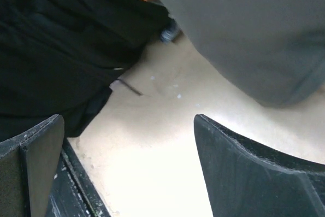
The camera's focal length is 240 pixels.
**In the left-right direction, how far is the black shorts @ column 4, row 41 from the fingers?**
That's 15.2 cm left.

**Along the viewing direction, how far away is the black shorts @ column 4, row 41?**
Approximately 28.6 cm.

